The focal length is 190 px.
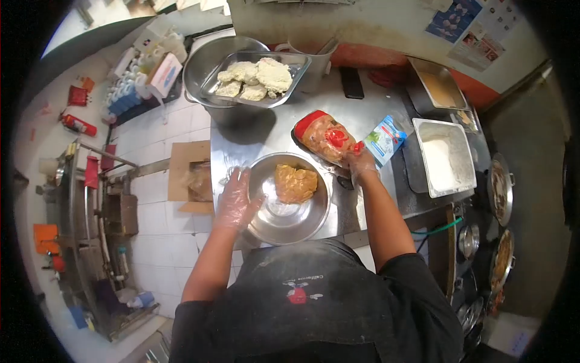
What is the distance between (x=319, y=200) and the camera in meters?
0.535

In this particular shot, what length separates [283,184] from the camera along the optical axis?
53.9 cm

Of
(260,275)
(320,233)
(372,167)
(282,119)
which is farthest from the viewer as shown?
(282,119)

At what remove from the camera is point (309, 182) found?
0.530 m

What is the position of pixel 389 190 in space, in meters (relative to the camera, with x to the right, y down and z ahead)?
(0.336, 0.030, 0.602)

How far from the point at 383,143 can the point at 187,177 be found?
106.8 centimetres

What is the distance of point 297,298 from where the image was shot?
22.8cm

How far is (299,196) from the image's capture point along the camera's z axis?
0.536 metres

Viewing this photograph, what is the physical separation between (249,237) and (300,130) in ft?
1.215

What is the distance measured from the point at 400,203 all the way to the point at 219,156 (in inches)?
25.94

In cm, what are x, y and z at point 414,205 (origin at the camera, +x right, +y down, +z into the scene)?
(44.4, 8.5, 58.8)

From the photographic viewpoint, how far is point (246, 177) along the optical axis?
1.509ft

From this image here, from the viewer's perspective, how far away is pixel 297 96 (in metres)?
0.617

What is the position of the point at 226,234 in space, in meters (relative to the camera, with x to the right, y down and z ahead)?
(-0.152, 0.114, 0.375)

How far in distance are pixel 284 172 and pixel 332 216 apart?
202 mm

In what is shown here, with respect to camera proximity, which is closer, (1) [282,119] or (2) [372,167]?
(2) [372,167]

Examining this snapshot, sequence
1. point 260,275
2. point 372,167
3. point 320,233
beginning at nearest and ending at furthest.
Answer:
point 260,275 < point 372,167 < point 320,233

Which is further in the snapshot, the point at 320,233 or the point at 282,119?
the point at 282,119

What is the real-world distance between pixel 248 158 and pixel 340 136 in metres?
0.299

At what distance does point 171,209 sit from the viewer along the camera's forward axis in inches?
50.45

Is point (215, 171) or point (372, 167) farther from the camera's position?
point (215, 171)

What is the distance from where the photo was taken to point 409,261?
0.292 m

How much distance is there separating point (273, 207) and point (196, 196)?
28.44 inches
